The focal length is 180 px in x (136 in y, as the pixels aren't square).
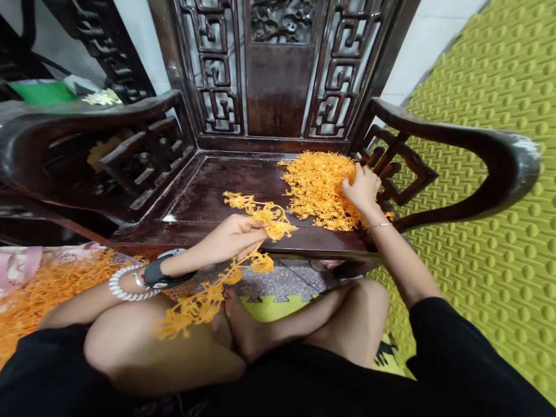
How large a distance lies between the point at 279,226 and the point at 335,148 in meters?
0.57

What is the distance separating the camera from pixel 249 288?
60.4cm

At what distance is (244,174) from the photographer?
1.847 ft

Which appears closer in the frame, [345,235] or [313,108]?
[345,235]

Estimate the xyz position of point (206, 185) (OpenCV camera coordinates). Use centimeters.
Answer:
(-20.5, -8.9, 51.7)

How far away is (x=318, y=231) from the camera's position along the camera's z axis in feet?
1.32

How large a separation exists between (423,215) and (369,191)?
10.9 cm

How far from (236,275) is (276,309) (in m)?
0.47

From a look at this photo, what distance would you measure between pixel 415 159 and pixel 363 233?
0.22 m

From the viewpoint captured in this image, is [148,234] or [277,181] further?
[277,181]

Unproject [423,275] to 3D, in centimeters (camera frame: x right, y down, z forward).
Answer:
(22.1, 13.6, 28.9)

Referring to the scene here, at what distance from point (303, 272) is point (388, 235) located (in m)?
0.42

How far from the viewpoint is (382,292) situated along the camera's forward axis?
20.12 inches

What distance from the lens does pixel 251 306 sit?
55.5 centimetres

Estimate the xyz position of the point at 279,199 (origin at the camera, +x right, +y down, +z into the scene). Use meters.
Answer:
(0.002, -0.032, 0.479)

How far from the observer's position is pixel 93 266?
0.56 metres

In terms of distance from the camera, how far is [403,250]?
31.2 cm

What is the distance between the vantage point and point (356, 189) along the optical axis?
0.39 metres

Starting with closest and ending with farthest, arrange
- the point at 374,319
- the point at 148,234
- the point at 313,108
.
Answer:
the point at 148,234 < the point at 374,319 < the point at 313,108

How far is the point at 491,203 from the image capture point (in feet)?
0.79

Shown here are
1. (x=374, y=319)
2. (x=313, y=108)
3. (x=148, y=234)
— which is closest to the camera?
(x=148, y=234)

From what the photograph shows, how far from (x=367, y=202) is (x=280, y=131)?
42.7 centimetres
